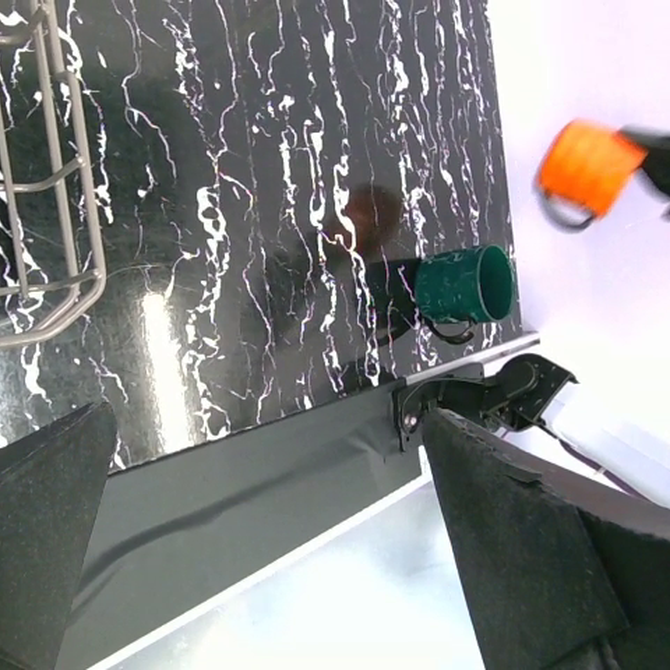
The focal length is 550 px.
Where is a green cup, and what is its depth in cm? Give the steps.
Pixel: (466, 285)
Edge pixels: (416, 305), (516, 285)
Apparent size = sqrt((516 - 416)^2 + (305 - 285)^2) = 102 px
Real size: about 12.2 cm
Distance from the camera = focal length * real size / apparent size = 550 * 12.2 / 102 = 65.8 cm
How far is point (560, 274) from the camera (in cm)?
82.4
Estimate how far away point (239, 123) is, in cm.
46.9
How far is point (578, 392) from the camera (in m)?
0.534
